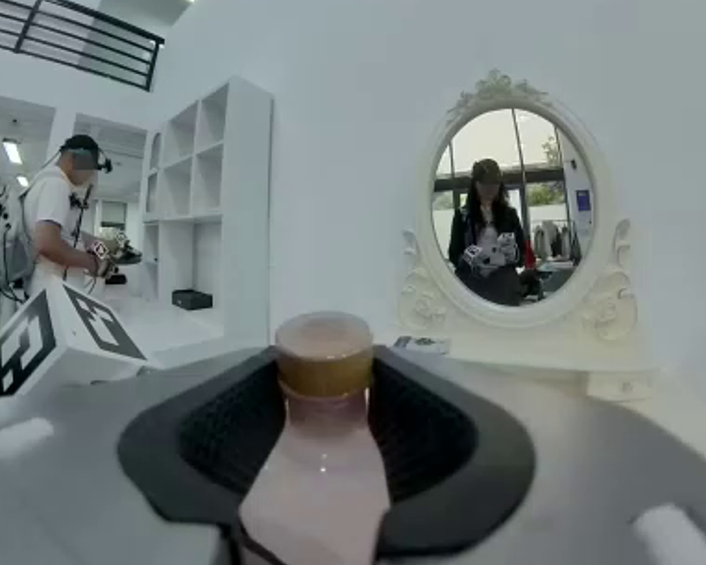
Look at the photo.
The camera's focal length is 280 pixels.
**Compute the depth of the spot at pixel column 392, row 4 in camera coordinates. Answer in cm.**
73.4 cm

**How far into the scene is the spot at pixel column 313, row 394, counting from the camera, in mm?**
102 mm

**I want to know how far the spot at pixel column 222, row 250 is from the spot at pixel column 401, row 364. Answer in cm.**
107.8 cm

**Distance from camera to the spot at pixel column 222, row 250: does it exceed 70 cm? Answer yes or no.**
yes

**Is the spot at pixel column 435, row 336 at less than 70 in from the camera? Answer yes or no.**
yes

